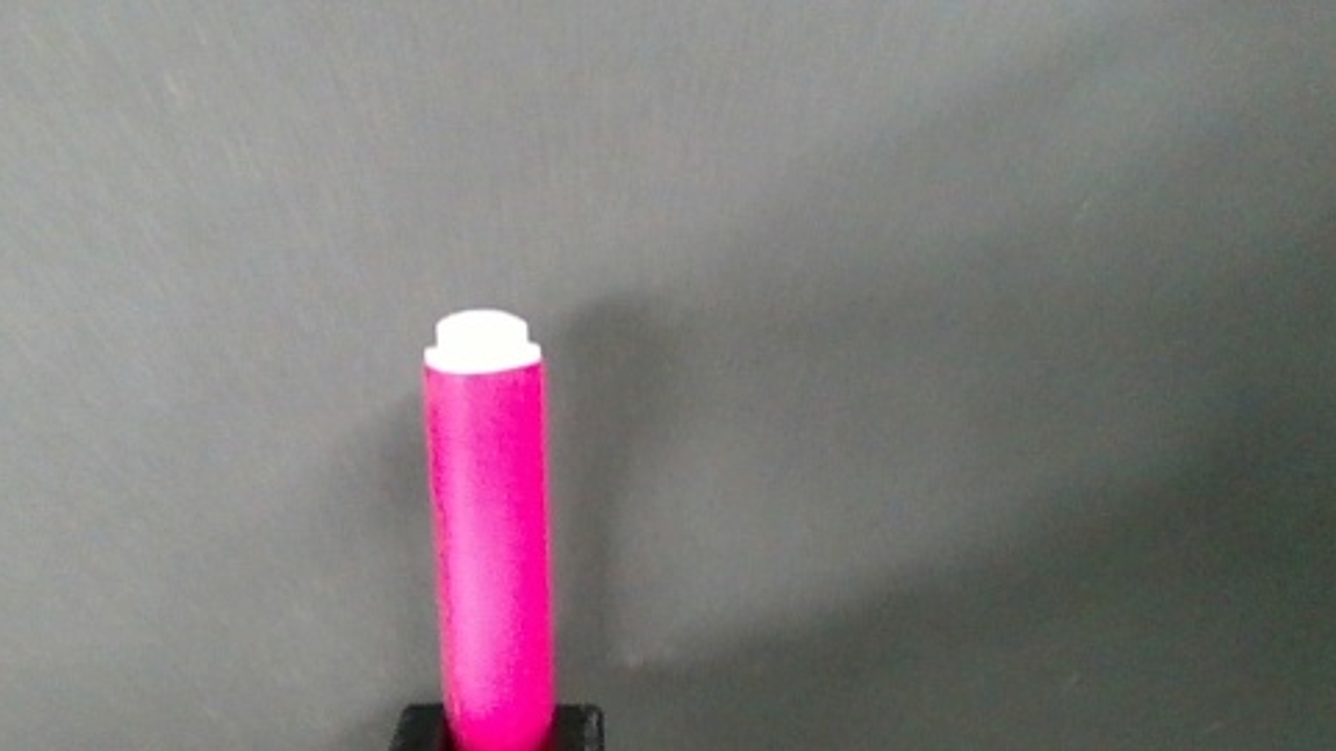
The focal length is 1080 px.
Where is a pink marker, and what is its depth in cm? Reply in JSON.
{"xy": [486, 563], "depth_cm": 13.5}
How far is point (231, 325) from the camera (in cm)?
17.1
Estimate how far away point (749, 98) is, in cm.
16.8
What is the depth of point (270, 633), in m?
0.179
